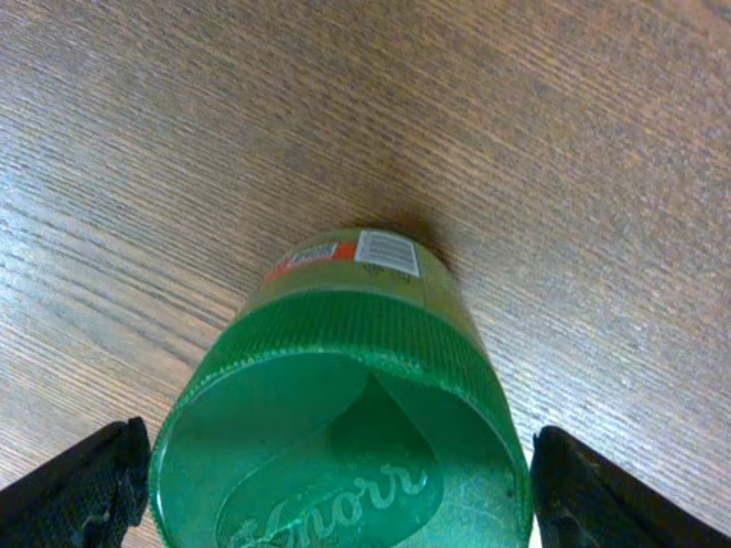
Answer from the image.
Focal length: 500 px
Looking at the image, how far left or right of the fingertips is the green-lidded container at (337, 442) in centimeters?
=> right 0.2
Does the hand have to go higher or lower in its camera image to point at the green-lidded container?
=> up
